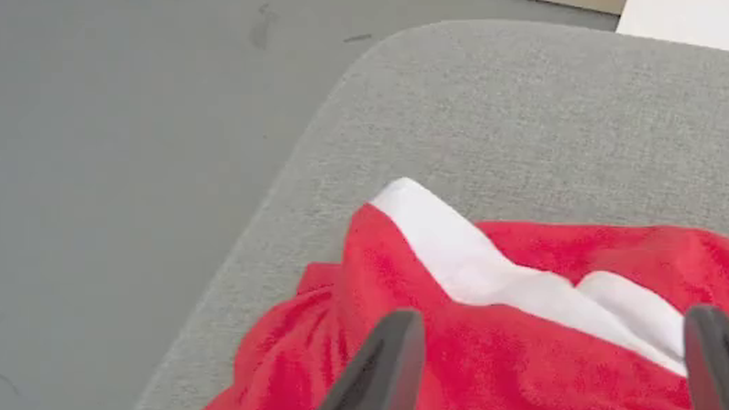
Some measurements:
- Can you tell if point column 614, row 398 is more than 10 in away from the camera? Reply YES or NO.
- NO.
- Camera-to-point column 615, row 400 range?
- Approximately 7.0 in.
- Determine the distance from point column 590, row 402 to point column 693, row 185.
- Approximately 6.2 in.
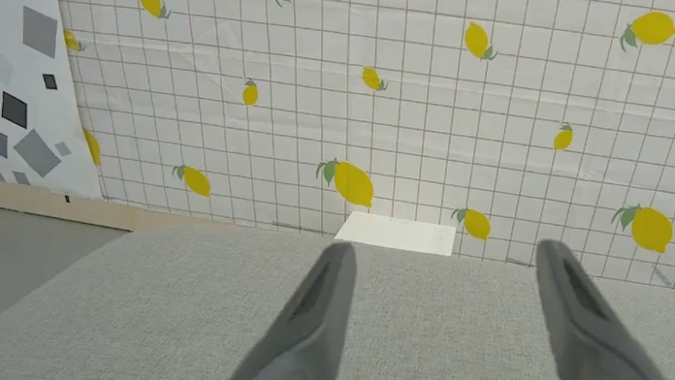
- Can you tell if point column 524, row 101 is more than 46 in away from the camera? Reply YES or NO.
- NO.
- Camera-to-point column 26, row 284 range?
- Approximately 40.2 in.
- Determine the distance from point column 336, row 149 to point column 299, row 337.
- Approximately 34.5 in.
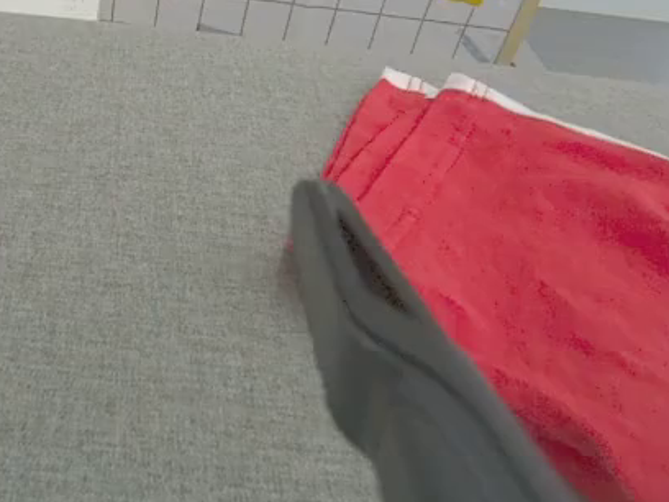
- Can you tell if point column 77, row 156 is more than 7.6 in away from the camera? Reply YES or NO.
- YES.
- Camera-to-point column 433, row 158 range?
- Approximately 12.2 in.
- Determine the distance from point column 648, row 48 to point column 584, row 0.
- Approximately 5.2 in.
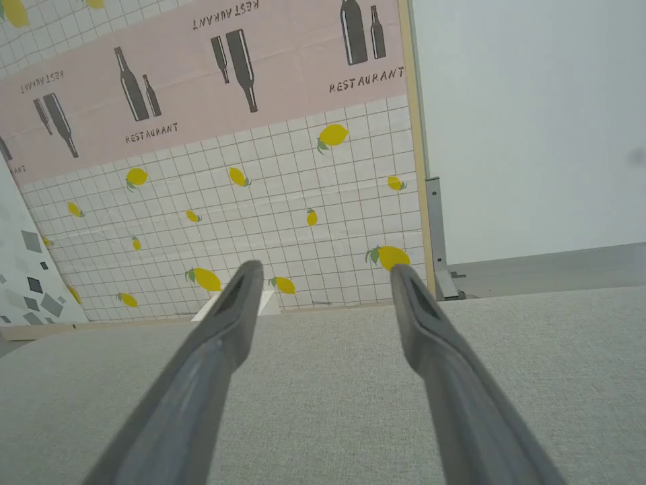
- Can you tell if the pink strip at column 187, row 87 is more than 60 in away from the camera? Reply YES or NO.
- NO.
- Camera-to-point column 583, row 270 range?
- Approximately 39.8 in.
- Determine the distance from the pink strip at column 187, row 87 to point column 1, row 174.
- Approximately 30.1 in.
